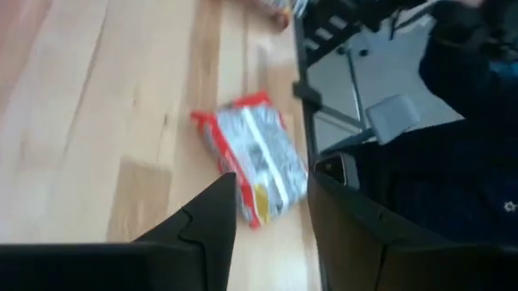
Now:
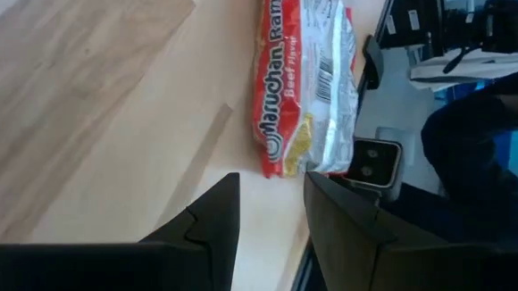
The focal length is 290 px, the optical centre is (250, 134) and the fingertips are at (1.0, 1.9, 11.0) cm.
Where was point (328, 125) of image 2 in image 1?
[274, 180]
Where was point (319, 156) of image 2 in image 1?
[280, 200]
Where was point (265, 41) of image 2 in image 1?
[216, 157]
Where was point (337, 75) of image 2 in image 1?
[265, 148]
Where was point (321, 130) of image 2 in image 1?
[272, 185]
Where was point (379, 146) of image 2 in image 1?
[330, 158]
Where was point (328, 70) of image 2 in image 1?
[257, 150]
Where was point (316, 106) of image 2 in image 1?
[260, 176]
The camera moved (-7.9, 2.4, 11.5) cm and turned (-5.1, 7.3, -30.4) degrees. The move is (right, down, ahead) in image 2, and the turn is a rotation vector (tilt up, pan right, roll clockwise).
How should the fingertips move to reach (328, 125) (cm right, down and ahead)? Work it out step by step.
Same point in image 1: (274, 180)
Lens distortion: small
Without the rotation = (274, 180) rotated by (5.1, -7.3, 30.4) degrees = (219, 151)
Shift in x = 219 − 328 = -109 px
Pixels from centre = 219 − 250 = -31 px
Depth = (focal length × move right − pixels from centre × move ahead) / shift = (290 × (-7.9) − (-31) × 11.5) / (-109) = (-2291 − (-356.5)) / (-109) = -1934.5 / (-109) = 17.7 cm
Right of the camera = (x − centre x) × depth / focal length = (328 − 250) × 17.7 / 290 = 4.8 cm
Down from the camera = (y − centre y) × depth / focal length = (125 − 134) × 17.7 / 290 = -0.5 cm
From the fingertips = (right, down, depth) − fingertips = (4.8, -0.5, 17.7) − (1.0, 1.9, 11.0) = (3.8, -2.4, 6.7) cm
Is that point where the fingertips would close? no
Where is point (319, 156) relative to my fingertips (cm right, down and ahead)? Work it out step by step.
Same point in image 1: (280, 200)
Lens distortion: small
Without the rotation = (280, 200) rotated by (5.1, -7.3, 30.4) degrees = (214, 171)
Shift in x = 214 − 319 = -105 px
Pixels from centre = 214 − 250 = -36 px
Depth = (focal length × move right − pixels from centre × move ahead) / shift = (290 × (-7.9) − (-36) × 11.5) / (-105) = (-2291 − (-414)) / (-105) = -1877 / (-105) = 17.9 cm
Right of the camera = (x − centre x) × depth / focal length = (319 − 250) × 17.9 / 290 = 4.3 cm
Down from the camera = (y − centre y) × depth / focal length = (156 − 134) × 17.9 / 290 = 1.4 cm
From the fingertips = (right, down, depth) − fingertips = (4.3, 1.4, 17.9) − (1.0, 1.9, 11.0) = (3.3, -0.5, 6.9) cm
Is that point where the fingertips would close? no
